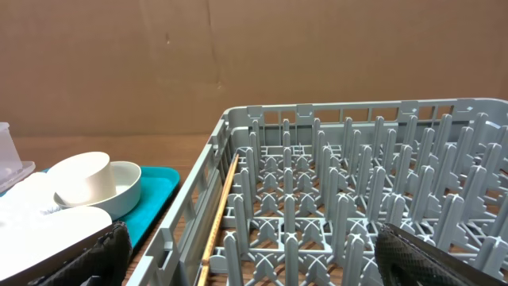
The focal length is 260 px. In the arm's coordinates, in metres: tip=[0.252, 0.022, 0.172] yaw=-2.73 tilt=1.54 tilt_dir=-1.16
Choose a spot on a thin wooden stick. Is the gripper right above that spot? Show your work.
Thin wooden stick: at (221, 210)
Going straight down, the gripper lands: below the image
Gap right in the image ≈ -0.051 m
Gap up in the image ≈ 0.193 m
Image right, in the arm's axes = (cos(yaw), sin(yaw)) = (cos(-2.73), sin(-2.73)) = (-0.916, -0.400)
Image up, in the arm's axes = (-sin(yaw), cos(yaw)) = (0.400, -0.916)
Move = gap right · image right + gap up · image up = -0.051 · (-0.916, -0.400) + 0.193 · (0.400, -0.916) = (0.124, -0.156) m
New position = tip + move = (0.252, 0.022) + (0.124, -0.156) = (0.376, -0.134) m
Length of the move = √(0.124² + (-0.156)²) = 0.199 m
Lined up (within 0.02 m)? 0.199 ≥ 0.02, so no
